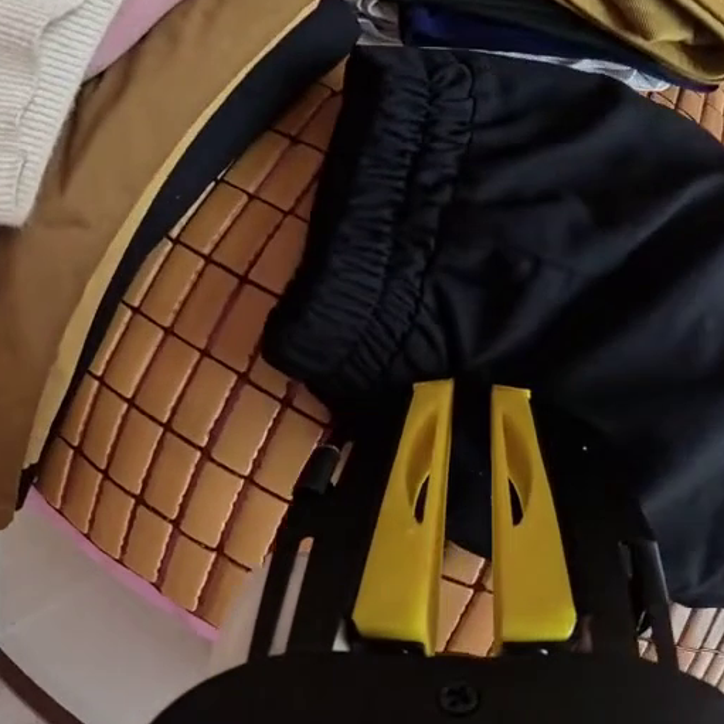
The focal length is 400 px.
I'd like to know the distance between the spot at (315, 566) and the spot at (269, 465). (in cm) Roughly is fine. Spell it out. Answer: twelve centimetres
Of the two, the spot at (485, 638) and the spot at (611, 597), which is closest to the camera? Answer: the spot at (611, 597)
Order the spot at (269, 465) and the spot at (580, 540) by distance to the camera: which is closest? Answer: the spot at (580, 540)
Which is at less depth: the spot at (315, 566) or the spot at (269, 125)? Answer: the spot at (315, 566)
Tell me the distance from the camera to the spot at (227, 558). (in cm) Roughly is fine. Spell it out. Answer: eighteen centimetres
